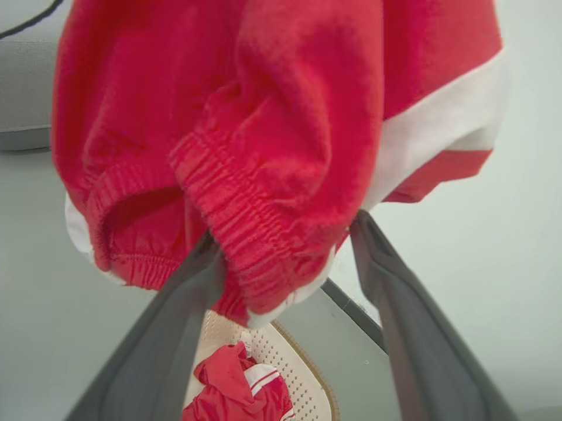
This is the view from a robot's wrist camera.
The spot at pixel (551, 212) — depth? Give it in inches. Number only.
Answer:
16.1
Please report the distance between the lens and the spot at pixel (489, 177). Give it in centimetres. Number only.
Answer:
45.8
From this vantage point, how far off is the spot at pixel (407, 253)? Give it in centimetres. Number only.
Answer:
58.2
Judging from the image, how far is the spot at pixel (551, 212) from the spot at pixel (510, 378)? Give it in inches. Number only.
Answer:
11.6
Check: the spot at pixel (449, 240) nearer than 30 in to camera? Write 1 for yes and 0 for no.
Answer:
1
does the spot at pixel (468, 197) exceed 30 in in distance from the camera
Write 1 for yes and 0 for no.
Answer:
0
